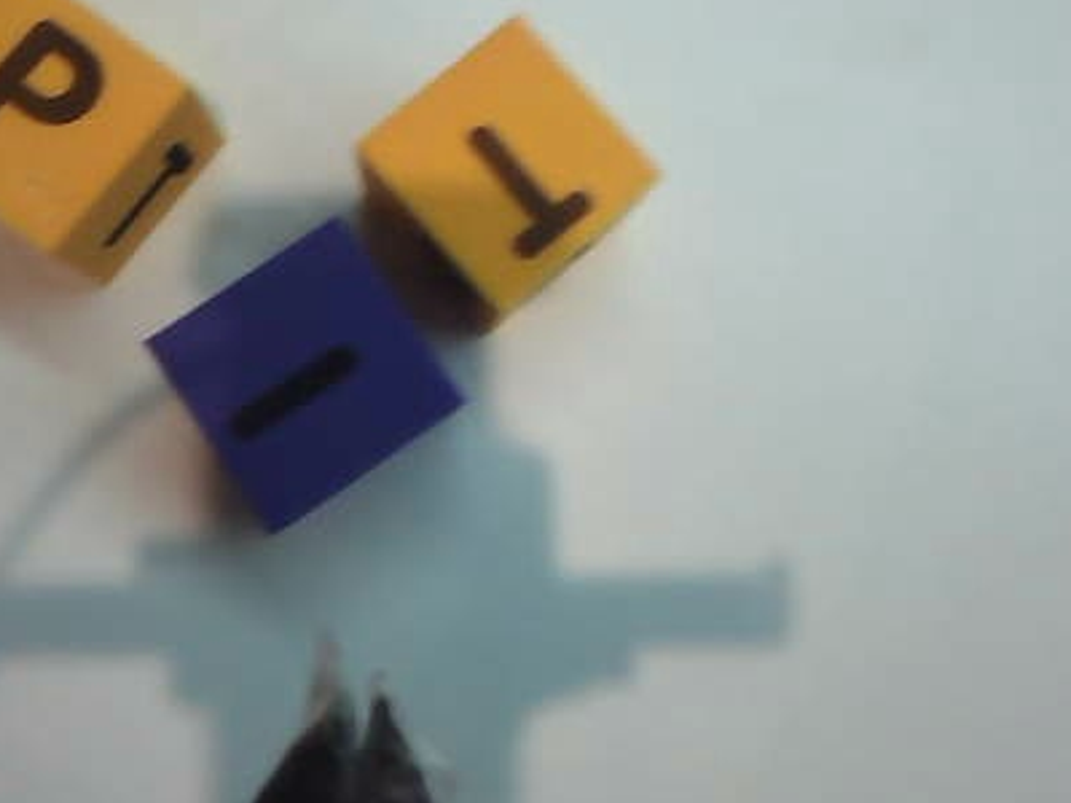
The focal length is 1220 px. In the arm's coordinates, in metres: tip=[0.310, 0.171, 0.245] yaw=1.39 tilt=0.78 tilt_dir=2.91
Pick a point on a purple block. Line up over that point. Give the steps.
Purple block: pixel (312, 371)
Where the gripper would land: (398, 589)
Error right in the picture ≈ -0.020 m
Error up in the picture ≈ 0.047 m
Picture right, in the arm's axes = (cos(yaw), sin(yaw)) = (cos(1.39), sin(1.39)) = (0.180, 0.984)
Picture up, in the arm's axes = (-sin(yaw), cos(yaw)) = (-0.984, 0.180)
Move = error right × picture right + error up × picture up = -0.020 × (0.180, 0.984) + 0.047 × (-0.984, 0.180) = (-0.050, -0.011) m
Target = tip + move = (0.310, 0.171) + (-0.050, -0.011) = (0.260, 0.160) m
Length of the move = √((-0.050)² + (-0.011)²) = 0.051 m
Lined up before moving (within 0.02 m)? 0.051 ≥ 0.02, so no
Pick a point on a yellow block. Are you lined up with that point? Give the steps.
Yellow block: pixel (511, 173)
Where the gripper would land: (398, 589)
Error right in the picture ≈ 0.023 m
Error up in the picture ≈ 0.093 m
Picture right, in the arm's axes = (cos(yaw), sin(yaw)) = (cos(1.39), sin(1.39)) = (0.180, 0.984)
Picture up, in the arm's axes = (-sin(yaw), cos(yaw)) = (-0.984, 0.180)
Move = error right × picture right + error up × picture up = 0.023 × (0.180, 0.984) + 0.093 × (-0.984, 0.180) = (-0.087, 0.039) m
Target = tip + move = (0.310, 0.171) + (-0.087, 0.039) = (0.223, 0.210) m
Length of the move = √((-0.087)² + 0.039²) = 0.095 m
Lined up (within 0.02 m)? 0.095 ≥ 0.02, so no
